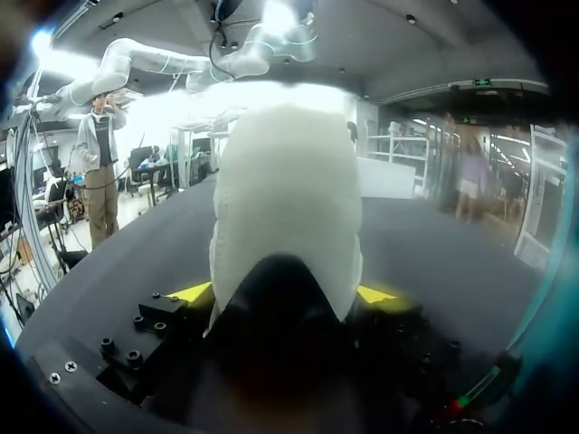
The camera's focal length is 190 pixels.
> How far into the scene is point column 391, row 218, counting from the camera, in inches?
The distance between the lens and point column 391, row 218 is 12.1in.
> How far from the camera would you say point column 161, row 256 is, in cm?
From the lens, point column 161, row 256 is about 17.3cm away.
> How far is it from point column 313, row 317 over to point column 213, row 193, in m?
The estimated distance from point column 213, row 193 to point column 313, row 317 is 0.430m.
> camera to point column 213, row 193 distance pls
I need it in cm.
Looking through the camera, point column 213, row 193 is about 44.3cm away.
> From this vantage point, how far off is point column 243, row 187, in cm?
Along the camera's viewing axis, point column 243, row 187 is 7.3cm out.
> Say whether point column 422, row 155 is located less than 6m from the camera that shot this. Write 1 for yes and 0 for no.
1
